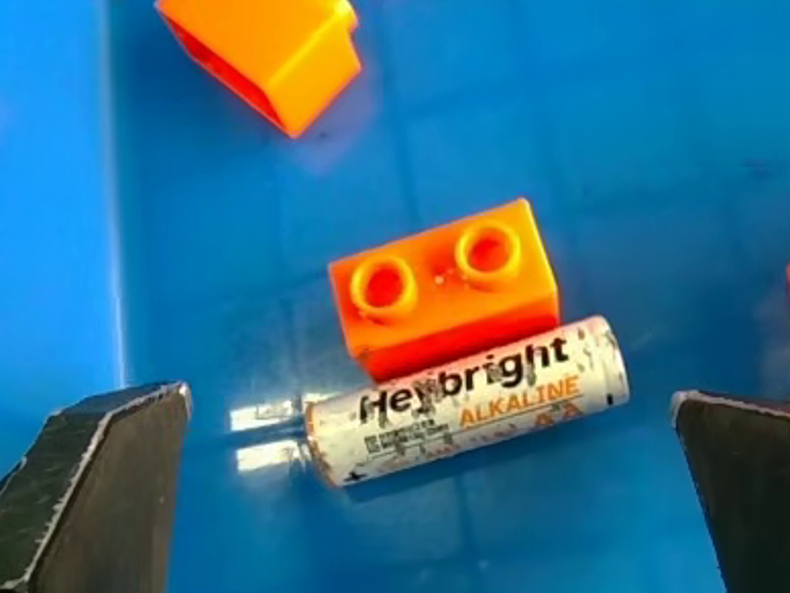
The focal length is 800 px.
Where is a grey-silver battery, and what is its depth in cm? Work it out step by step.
Position in the image: (469, 402)
Edge pixels: (310, 453), (619, 356)
Span in the image = √((619 - 310)² + (453 - 356)²) = 324 px
True span ≈ 4.6 cm
Distance from the camera = focal length × true span / span in the image = 800 × 4.6 / 324 = 11.4 cm
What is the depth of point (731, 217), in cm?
12.6
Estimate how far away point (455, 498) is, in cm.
12.3
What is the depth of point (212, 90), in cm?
15.1
